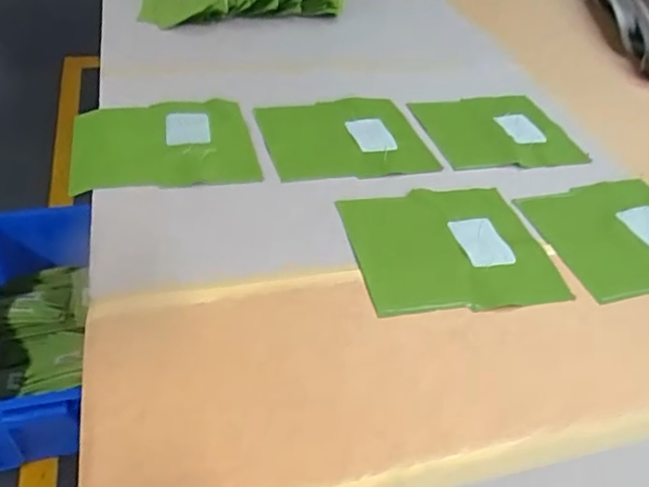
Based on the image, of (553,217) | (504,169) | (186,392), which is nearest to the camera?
(186,392)

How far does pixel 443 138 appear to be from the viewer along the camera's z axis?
2.108ft

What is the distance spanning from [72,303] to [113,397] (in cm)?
97.2

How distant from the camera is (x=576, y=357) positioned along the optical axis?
0.407m

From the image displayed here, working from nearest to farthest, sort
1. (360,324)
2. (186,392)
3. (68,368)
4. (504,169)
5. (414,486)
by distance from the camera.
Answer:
(414,486) → (186,392) → (360,324) → (504,169) → (68,368)

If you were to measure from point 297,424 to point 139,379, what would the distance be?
0.104 meters

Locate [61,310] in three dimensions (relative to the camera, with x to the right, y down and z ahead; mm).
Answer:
(-540, 138, 1210)

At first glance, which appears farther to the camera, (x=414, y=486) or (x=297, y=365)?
(x=297, y=365)

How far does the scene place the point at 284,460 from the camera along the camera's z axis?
1.095 feet

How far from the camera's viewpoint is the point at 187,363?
37.9 cm

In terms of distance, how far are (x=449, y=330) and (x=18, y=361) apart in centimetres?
99.8

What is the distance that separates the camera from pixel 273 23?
2.609 ft

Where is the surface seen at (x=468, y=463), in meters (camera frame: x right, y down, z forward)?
(0.086, 0.132, 0.340)

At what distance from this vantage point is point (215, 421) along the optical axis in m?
0.350

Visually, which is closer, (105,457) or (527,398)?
(105,457)

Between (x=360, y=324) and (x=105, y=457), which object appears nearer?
(x=105, y=457)

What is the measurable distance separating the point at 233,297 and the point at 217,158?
0.178 metres

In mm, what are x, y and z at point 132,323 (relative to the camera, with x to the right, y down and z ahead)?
(-130, 54, 397)

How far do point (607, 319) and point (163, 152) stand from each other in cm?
41.6

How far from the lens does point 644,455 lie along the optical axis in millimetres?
349

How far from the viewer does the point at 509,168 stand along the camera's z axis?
58.0cm

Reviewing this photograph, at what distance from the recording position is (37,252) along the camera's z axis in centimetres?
130.2

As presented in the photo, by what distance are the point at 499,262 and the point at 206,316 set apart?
24.1cm
